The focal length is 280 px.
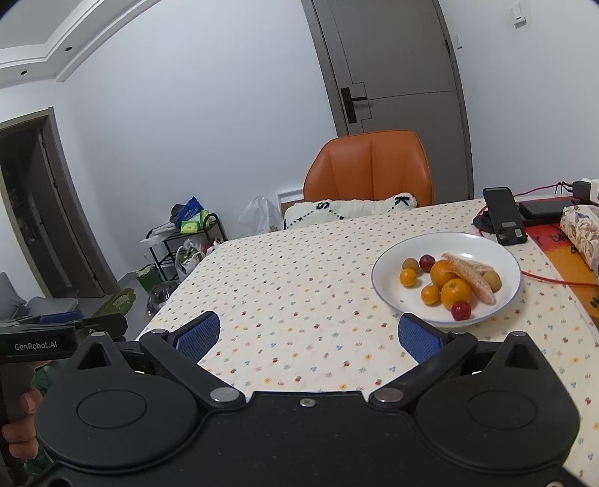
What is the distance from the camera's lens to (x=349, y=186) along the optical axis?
0.995 m

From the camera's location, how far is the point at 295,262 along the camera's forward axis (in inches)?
21.50

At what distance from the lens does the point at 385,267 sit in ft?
1.304

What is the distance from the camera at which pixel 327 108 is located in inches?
65.10

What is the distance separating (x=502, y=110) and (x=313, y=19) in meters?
1.264

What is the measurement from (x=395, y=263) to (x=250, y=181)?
1.712 meters

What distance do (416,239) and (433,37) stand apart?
1725 mm

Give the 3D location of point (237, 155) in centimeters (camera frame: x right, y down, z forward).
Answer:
(-50.2, -65.1, 187.3)

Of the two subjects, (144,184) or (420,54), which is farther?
(144,184)

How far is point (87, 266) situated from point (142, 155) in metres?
1.404

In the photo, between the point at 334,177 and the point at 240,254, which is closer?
the point at 240,254

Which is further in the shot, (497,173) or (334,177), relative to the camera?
(497,173)

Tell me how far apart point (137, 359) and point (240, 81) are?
197.6cm

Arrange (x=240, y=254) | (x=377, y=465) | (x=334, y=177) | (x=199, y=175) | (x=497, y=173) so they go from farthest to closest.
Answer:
1. (x=199, y=175)
2. (x=497, y=173)
3. (x=334, y=177)
4. (x=240, y=254)
5. (x=377, y=465)

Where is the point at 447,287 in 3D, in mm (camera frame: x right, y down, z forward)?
(170, 50, 311)

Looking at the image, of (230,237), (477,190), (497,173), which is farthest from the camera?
(230,237)

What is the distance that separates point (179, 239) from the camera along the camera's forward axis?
7.042 feet

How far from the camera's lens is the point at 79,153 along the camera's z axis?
1967 millimetres

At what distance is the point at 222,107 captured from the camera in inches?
67.64

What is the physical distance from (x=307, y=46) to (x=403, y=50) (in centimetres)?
62.3

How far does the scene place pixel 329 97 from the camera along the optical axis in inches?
63.20

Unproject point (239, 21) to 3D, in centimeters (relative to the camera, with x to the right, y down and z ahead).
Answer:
(-46.7, -154.1, 140.5)

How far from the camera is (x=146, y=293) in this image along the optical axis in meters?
2.241
